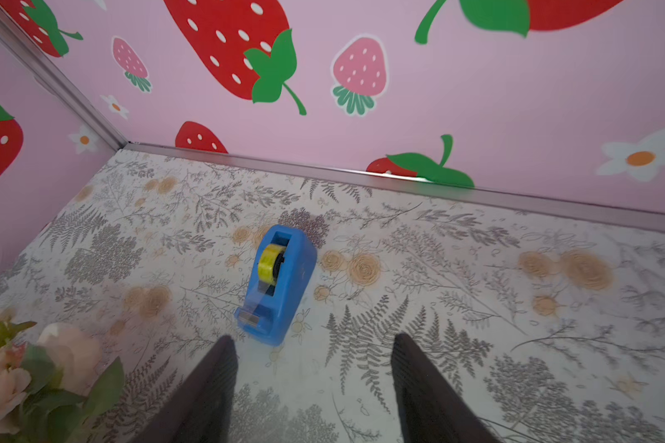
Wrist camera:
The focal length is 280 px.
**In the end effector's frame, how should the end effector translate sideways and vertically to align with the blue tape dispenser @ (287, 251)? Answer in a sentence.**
Aligning the claw with the blue tape dispenser @ (287, 251) in the gripper's frame takes 3.4 cm left and 11.1 cm down.

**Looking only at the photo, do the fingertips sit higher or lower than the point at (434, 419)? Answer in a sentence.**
The fingertips are higher in the photo.

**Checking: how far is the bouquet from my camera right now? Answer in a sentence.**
Its depth is about 25.2 cm.

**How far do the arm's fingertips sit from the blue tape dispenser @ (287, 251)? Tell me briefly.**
About 23.0 cm from the blue tape dispenser.

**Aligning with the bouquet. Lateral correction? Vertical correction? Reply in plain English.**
Needs 26.9 cm left and 17.9 cm down to point at the bouquet.

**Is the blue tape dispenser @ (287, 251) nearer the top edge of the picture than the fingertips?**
Yes.

